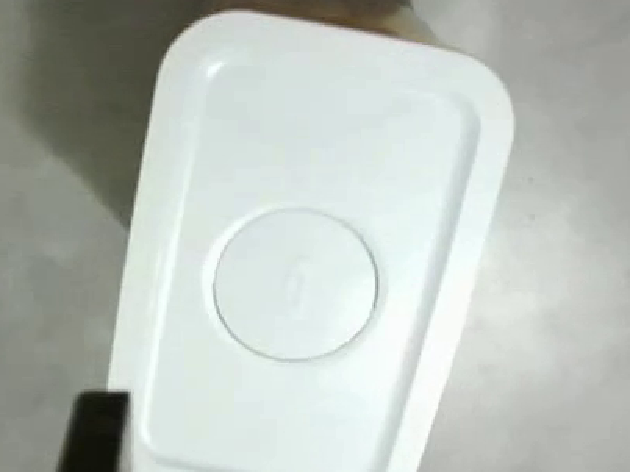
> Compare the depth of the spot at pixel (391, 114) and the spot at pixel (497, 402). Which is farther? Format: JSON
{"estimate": "spot at pixel (497, 402)"}
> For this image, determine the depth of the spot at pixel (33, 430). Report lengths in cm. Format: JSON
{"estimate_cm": 55.3}
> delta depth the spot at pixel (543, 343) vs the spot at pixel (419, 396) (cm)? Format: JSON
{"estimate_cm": 17.7}
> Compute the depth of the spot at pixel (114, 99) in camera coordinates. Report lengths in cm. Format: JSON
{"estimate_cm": 49.7}
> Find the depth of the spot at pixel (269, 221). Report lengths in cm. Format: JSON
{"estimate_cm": 34.9}
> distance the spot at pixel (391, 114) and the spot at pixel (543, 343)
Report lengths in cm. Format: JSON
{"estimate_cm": 24.0}
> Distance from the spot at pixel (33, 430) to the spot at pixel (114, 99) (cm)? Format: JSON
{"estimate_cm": 17.3}
